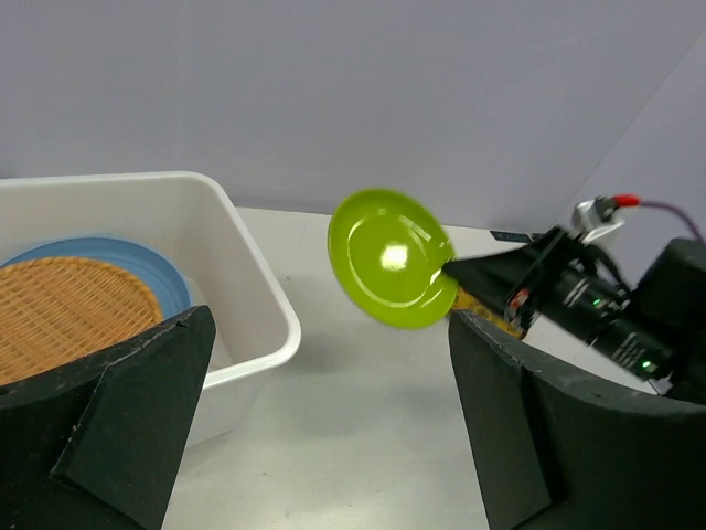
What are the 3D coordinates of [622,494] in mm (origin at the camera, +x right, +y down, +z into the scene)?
(39, 31, 60)

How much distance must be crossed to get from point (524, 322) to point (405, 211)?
164 millimetres

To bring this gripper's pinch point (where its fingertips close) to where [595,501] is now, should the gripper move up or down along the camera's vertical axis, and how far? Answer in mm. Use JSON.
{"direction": "down", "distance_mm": 19}

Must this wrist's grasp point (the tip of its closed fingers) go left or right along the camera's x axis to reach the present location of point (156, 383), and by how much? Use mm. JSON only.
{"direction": "left", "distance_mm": 41}

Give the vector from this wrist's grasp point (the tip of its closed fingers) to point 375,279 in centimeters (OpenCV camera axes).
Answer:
(3.5, -0.6, 26.9)

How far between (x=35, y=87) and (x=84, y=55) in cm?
7.8

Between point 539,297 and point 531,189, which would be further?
point 531,189

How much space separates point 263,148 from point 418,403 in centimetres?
44.6

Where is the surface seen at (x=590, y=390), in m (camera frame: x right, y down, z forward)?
(0.044, 0.022, 0.077)

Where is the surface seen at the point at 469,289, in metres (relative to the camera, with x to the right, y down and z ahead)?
(0.126, 0.021, 0.437)

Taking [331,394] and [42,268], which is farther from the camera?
[331,394]

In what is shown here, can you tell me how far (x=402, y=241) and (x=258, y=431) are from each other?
258 mm

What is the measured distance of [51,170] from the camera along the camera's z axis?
2.047 feet

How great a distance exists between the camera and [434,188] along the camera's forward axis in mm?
829

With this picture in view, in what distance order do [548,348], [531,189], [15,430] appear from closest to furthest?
[15,430] < [548,348] < [531,189]

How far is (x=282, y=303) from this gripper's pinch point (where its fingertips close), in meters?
0.24

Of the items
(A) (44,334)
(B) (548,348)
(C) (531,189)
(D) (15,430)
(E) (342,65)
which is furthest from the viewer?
(C) (531,189)

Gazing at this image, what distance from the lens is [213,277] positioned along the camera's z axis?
50.6 centimetres

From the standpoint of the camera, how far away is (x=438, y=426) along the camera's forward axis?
0.54m

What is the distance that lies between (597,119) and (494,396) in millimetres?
881

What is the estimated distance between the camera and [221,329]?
0.52m

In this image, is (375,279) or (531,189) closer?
(375,279)

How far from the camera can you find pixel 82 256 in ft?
1.48

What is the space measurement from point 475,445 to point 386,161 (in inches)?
26.90

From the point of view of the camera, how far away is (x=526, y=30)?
2.122 ft

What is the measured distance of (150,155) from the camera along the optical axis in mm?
647

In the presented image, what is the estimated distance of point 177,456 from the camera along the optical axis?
12.0cm
